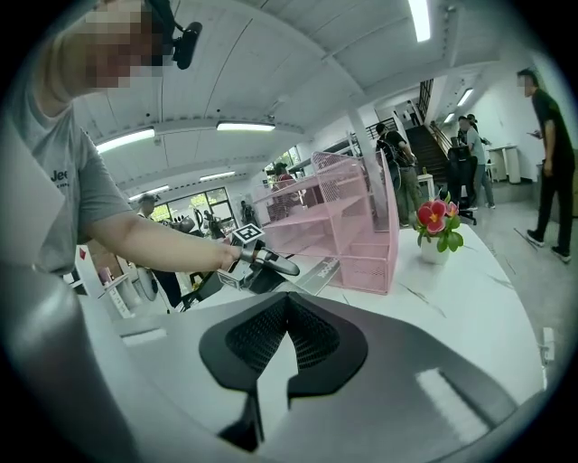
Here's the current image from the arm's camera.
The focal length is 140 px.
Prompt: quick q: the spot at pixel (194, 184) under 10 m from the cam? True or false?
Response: True

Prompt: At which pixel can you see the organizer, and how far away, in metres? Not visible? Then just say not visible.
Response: (343, 227), 0.27 m

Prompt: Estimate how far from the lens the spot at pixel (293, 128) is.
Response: Approx. 3.20 m

